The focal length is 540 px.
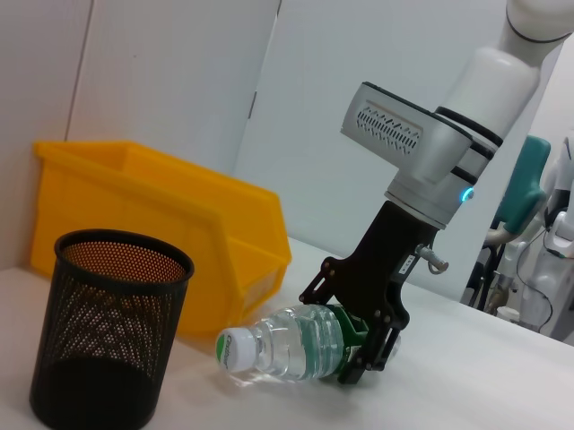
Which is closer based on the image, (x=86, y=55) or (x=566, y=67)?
(x=86, y=55)

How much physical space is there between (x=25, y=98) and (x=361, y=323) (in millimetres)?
335

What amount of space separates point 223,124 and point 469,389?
486mm

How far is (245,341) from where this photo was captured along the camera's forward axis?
0.40 m

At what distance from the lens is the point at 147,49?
22.57 inches

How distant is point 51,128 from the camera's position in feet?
1.60

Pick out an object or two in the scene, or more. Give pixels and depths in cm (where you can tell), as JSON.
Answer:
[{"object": "yellow bin", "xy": [162, 233]}, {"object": "pen holder", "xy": [103, 332], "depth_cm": 31.3}, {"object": "bottle", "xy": [287, 344], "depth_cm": 42.3}]

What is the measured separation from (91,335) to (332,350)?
20.1cm

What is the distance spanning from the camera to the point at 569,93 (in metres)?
2.10

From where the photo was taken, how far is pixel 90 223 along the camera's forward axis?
47.7cm

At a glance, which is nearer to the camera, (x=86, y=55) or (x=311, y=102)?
(x=86, y=55)

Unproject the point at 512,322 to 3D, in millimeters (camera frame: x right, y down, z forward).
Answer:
(811, 368, 1931)

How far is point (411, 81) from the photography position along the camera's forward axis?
2.585 feet

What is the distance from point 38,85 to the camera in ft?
1.50

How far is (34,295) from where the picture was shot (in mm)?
473

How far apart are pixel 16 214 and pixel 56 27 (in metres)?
0.17

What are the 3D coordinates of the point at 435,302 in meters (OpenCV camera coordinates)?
(0.215, 0.118, 0.762)

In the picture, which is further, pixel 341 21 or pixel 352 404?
pixel 341 21
